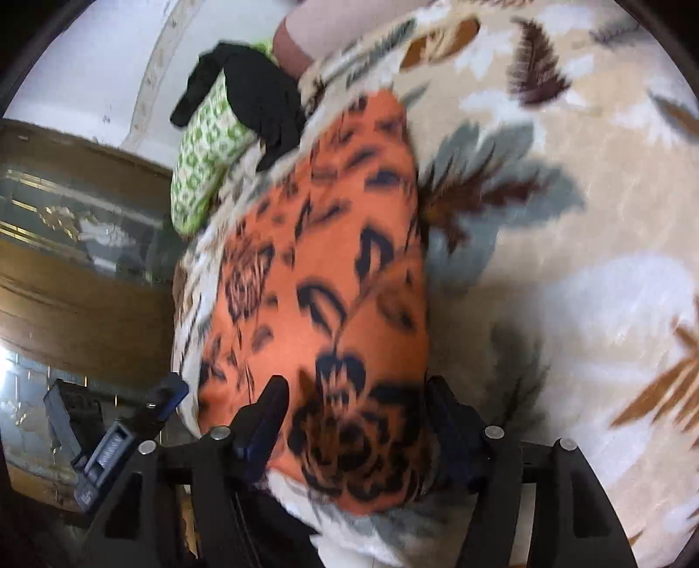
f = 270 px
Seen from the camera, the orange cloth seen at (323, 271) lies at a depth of 13 centimetres.
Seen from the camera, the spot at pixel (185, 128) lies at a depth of 51 centimetres.
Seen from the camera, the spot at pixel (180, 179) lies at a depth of 52 centimetres.
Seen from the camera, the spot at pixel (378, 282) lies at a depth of 12 centimetres.
